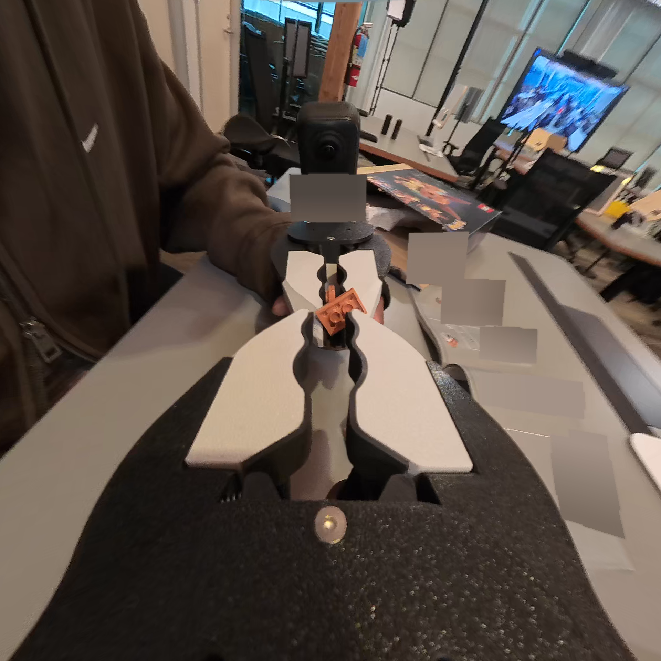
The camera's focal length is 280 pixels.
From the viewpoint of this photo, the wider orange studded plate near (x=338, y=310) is 14.7 centimetres away.
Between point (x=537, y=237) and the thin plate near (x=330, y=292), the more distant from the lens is point (x=537, y=237).
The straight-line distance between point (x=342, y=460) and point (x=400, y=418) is 17.2 centimetres.
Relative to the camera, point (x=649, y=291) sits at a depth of 311.3 centimetres.
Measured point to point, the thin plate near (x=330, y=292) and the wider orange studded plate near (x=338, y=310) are 1.2 centimetres apart.
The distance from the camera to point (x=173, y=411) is 7.5 centimetres.
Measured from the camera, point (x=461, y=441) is 6.9 centimetres away.
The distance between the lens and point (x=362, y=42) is 219.6 centimetres.
